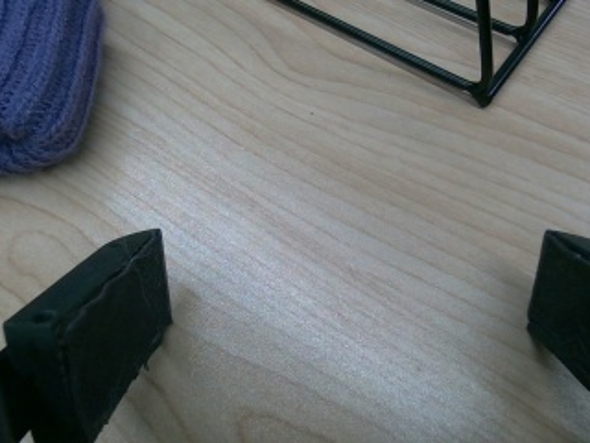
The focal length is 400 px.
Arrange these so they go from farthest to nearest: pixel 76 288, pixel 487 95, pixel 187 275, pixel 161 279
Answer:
1. pixel 487 95
2. pixel 187 275
3. pixel 161 279
4. pixel 76 288

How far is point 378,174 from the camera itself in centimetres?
11.5

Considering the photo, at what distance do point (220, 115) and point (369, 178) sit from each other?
52mm

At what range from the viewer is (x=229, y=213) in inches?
4.40

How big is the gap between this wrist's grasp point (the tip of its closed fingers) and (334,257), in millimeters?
9

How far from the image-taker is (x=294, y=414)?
8.8 centimetres

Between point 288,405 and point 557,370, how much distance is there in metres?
0.062

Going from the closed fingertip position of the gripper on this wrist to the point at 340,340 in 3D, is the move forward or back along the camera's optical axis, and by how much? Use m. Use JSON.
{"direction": "back", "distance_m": 0.018}

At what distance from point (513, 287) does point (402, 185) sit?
3.9cm

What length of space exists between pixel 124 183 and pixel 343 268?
68 millimetres

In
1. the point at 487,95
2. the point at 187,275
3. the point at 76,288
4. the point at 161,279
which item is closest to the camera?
the point at 76,288

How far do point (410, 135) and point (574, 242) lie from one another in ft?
0.196

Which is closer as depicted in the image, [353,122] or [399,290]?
[399,290]

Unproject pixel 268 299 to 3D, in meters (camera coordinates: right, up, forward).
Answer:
(-0.006, -0.019, 0.100)

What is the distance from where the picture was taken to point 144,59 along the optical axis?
0.142 meters

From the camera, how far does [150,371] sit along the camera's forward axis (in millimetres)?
93

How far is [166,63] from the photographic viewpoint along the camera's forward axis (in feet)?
0.460

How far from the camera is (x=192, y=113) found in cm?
12.9

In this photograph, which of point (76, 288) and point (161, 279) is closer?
point (76, 288)

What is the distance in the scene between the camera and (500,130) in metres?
0.120

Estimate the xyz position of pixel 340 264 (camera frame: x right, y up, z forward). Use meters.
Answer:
(0.012, -0.011, 0.103)

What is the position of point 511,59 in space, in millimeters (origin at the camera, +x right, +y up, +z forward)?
(73, 55, 132)

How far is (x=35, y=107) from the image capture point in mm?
111

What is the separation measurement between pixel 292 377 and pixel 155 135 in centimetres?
8.2

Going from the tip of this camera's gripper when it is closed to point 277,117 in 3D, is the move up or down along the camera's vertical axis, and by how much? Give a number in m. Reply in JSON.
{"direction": "up", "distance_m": 0.039}

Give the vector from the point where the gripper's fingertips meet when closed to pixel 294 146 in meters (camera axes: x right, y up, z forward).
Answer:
(-0.014, 0.029, 0.009)

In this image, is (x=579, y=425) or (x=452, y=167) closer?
(x=579, y=425)
